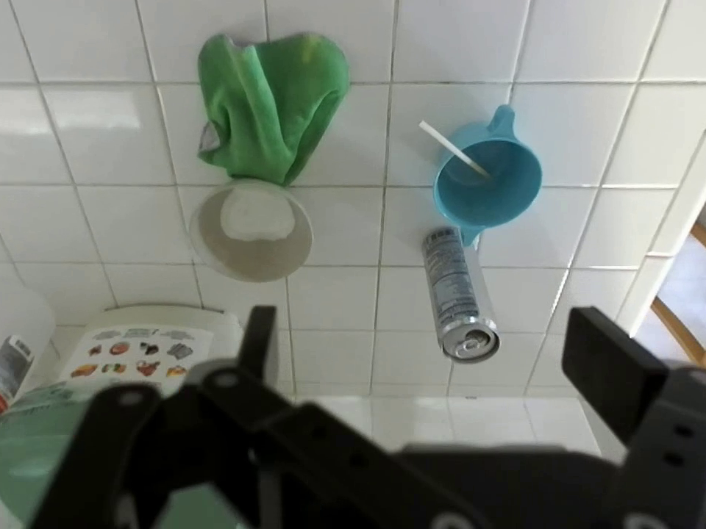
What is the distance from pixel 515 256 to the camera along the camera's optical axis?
0.650m

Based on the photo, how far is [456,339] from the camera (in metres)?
0.506

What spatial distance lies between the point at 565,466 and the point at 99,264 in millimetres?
657

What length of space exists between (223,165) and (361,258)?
202mm

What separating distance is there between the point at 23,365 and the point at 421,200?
50.6cm

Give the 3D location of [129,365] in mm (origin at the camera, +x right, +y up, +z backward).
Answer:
(-248, -113, -586)

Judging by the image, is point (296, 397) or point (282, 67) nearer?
point (282, 67)

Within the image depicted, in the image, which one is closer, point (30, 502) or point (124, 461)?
point (124, 461)

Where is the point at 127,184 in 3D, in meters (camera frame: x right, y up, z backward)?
(-0.247, 0.088, -0.576)

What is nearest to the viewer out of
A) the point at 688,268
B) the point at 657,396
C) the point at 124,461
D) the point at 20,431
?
the point at 124,461

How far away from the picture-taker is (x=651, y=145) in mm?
560

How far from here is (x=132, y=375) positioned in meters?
0.574

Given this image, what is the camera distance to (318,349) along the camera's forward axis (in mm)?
751

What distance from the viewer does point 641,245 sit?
644 mm

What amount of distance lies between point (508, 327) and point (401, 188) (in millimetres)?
267

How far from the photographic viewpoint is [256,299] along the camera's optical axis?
69.0cm

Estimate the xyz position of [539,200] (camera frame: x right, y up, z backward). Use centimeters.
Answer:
(20.2, 7.0, -60.0)

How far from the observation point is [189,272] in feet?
2.163

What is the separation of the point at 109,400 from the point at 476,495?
7.0 centimetres

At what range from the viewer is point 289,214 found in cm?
58.7

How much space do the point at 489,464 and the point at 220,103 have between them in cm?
47.5

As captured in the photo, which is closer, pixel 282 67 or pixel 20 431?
pixel 282 67

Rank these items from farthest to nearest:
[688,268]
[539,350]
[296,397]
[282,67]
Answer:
[688,268]
[296,397]
[539,350]
[282,67]
